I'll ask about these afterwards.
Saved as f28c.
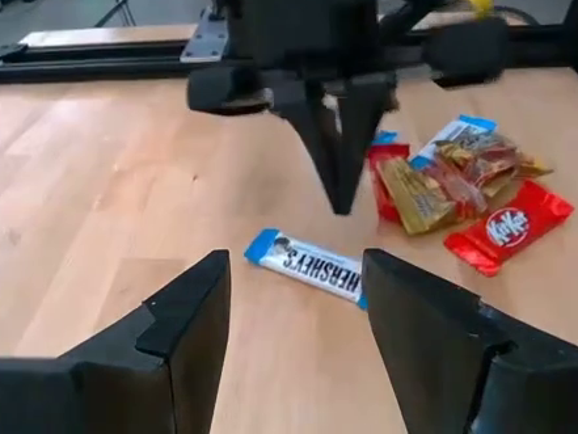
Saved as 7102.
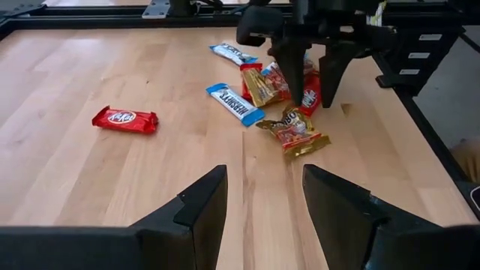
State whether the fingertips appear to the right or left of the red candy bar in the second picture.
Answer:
Right
